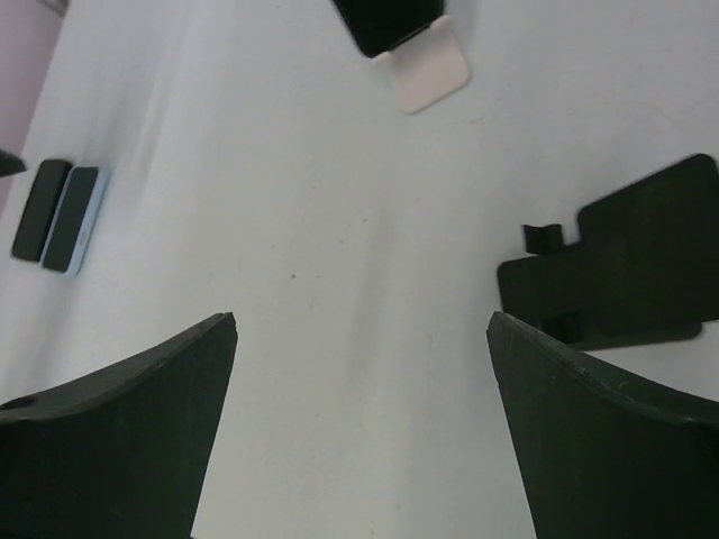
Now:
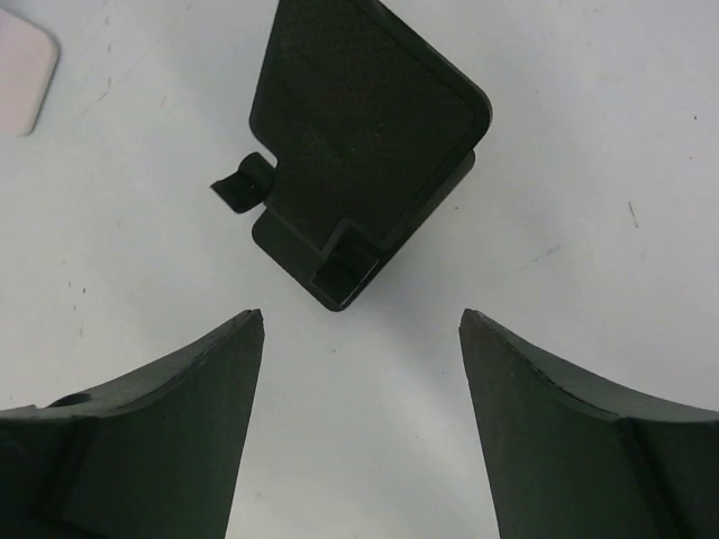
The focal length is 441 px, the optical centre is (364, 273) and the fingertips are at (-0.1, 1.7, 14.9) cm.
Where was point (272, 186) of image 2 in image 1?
[557, 251]
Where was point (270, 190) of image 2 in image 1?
[553, 252]
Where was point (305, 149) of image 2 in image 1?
[606, 247]
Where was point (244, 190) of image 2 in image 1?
[538, 240]
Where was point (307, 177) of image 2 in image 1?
[590, 263]
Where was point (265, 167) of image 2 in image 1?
[559, 237]
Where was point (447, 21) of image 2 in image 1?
out of view
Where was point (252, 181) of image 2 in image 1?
[546, 239]
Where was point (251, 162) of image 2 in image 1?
[553, 228]
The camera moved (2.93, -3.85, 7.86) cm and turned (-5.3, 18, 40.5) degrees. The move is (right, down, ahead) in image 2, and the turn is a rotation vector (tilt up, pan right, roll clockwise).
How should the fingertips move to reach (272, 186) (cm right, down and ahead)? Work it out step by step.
Same point in image 1: (557, 251)
Lens distortion: small
Without the rotation = (557, 251) rotated by (5.3, -18, -40.5) degrees = (350, 147)
Shift in x = 350 - 272 = 78 px
Pixels from centre = 350 - 364 = -14 px
Depth = (focal length * move right - pixels from centre * move ahead) / shift = (441 * 2.93 - (-14) * 7.86) / 78 = (1292.13 - (-110.04)) / 78 = 1402.17 / 78 = 18.0 cm
Right of the camera = (x - centre x) * depth / focal length = (272 - 364) * 18.0 / 441 = -3.8 cm
Down from the camera = (y - centre y) * depth / focal length = (186 - 273) * 18.0 / 441 = -3.6 cm
Offset = (right, down, depth) - fingertips = (-3.8, -3.6, 18.0) - (-0.1, 1.7, 14.9) = (-3.7, -5.3, 3.1) cm
Between the fingers? no
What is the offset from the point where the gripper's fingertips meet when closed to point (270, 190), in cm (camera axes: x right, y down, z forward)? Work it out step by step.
Same point in image 1: (553, 252)
Lens distortion: small
Without the rotation = (553, 252) rotated by (5.3, -18, -40.5) degrees = (348, 150)
Shift in x = 348 - 270 = 78 px
Pixels from centre = 348 - 364 = -16 px
Depth = (focal length * move right - pixels from centre * move ahead) / shift = (441 * 2.93 - (-16) * 7.86) / 78 = (1292.13 - (-125.76)) / 78 = 1417.89 / 78 = 18.2 cm
Right of the camera = (x - centre x) * depth / focal length = (270 - 364) * 18.2 / 441 = -3.9 cm
Down from the camera = (y - centre y) * depth / focal length = (190 - 273) * 18.2 / 441 = -3.4 cm
Offset = (right, down, depth) - fingertips = (-3.9, -3.4, 18.2) - (-0.1, 1.7, 14.9) = (-3.8, -5.1, 3.3) cm
Between the fingers? no
